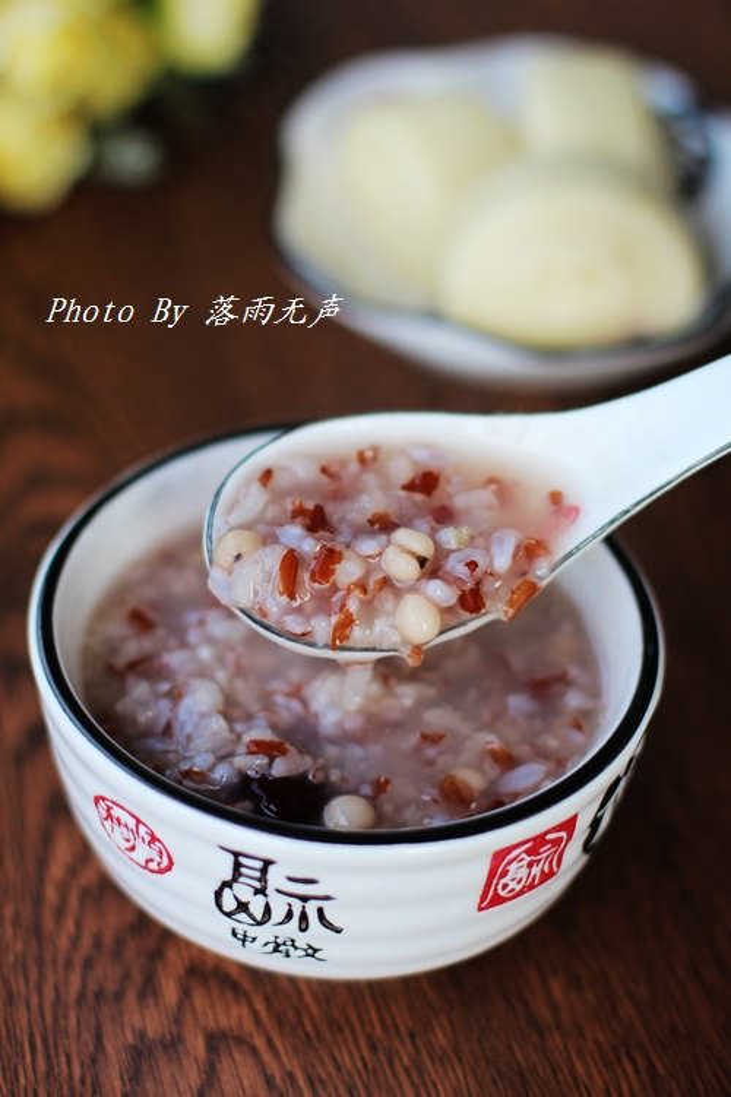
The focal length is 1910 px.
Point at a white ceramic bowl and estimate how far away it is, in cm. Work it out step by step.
Position in the image: (310, 863)
Opposite edges: (38, 688), (582, 863)
Size in pixels = √((582 - 38)² + (863 - 688)²) = 571 px
Physical size ≈ 9.7 cm
Distance = focal length × physical size / size in pixels = 1910 × 9.7 / 571 = 32.4 cm
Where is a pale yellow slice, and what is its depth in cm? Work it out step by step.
Position in the image: (569, 258)
Opposite edges: (446, 252), (703, 269)
Size in pixels = √((703 - 446)² + (269 - 252)²) = 258 px
Physical size ≈ 6.9 cm
Distance = focal length × physical size / size in pixels = 1910 × 6.9 / 258 = 51.1 cm
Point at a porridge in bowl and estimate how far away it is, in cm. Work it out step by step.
Position in the image: (335, 710)
Opposite edges: (85, 679), (594, 736)
Size in pixels = √((594 - 85)² + (736 - 679)²) = 512 px
Physical size ≈ 9.5 cm
Distance = focal length × physical size / size in pixels = 1910 × 9.5 / 512 = 35.4 cm
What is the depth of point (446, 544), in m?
0.344
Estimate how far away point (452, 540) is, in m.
0.344
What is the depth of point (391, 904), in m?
0.316
